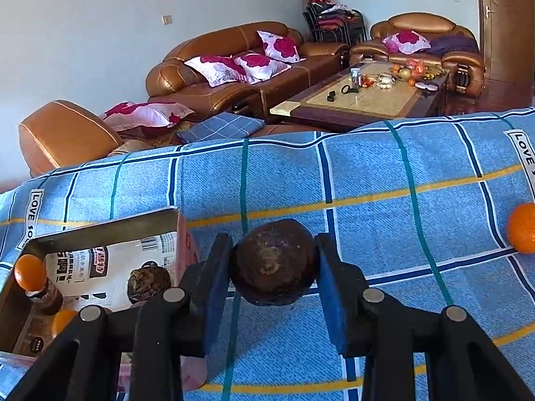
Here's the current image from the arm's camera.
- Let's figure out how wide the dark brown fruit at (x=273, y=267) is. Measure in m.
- about 0.035 metres
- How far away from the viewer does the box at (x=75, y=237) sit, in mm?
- about 235 millimetres
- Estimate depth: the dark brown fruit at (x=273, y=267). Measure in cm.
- about 10.0 centimetres
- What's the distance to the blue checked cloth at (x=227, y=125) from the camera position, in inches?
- about 55.9 inches
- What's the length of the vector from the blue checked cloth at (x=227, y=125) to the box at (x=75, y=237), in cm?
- about 121.9 centimetres
